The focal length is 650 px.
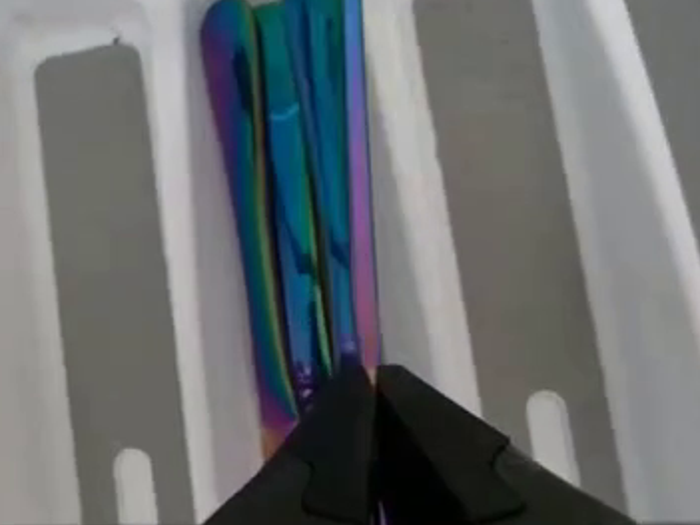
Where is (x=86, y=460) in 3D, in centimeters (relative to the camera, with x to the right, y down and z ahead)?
(-7.3, 5.5, 17.1)

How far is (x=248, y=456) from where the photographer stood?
6.69 inches

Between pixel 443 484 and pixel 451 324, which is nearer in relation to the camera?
pixel 443 484

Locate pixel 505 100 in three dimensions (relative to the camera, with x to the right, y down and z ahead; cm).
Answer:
(4.5, -4.7, 19.2)

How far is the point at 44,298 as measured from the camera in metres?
0.175

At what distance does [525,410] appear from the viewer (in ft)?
0.591

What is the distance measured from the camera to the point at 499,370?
0.181 meters

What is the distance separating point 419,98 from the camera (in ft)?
0.613

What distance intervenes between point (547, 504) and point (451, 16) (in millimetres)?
160

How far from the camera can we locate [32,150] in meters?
0.174

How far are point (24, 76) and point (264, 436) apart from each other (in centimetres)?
11.8

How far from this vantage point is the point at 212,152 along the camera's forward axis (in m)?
0.179

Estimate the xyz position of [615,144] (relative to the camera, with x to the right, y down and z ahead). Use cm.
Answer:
(7.4, -3.3, 18.8)

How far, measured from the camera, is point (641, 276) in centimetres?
18.6

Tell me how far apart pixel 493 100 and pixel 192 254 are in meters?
0.097

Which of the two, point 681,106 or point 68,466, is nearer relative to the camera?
point 68,466

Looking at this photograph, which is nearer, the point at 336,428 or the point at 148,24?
the point at 336,428

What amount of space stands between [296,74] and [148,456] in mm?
113

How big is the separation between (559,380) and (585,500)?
0.403ft

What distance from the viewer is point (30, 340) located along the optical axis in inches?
6.77

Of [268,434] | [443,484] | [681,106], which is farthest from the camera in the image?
[681,106]

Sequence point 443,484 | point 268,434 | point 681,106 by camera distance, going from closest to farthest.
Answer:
1. point 443,484
2. point 268,434
3. point 681,106

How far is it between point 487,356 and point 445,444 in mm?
108
